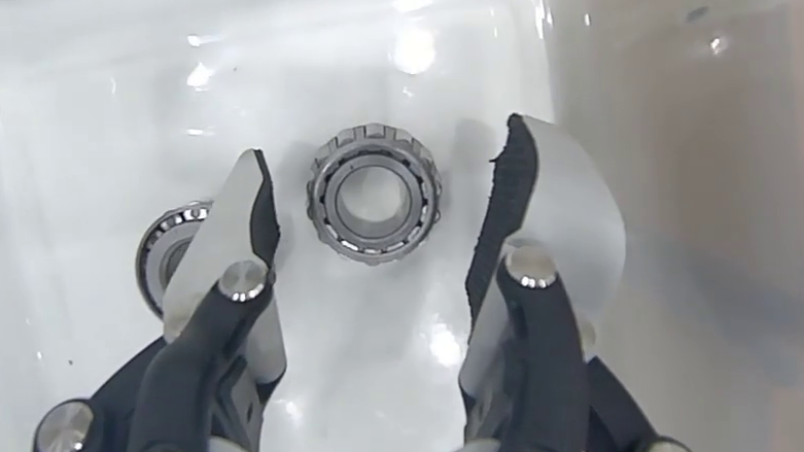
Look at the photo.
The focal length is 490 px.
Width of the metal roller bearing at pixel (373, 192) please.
0.035 metres.
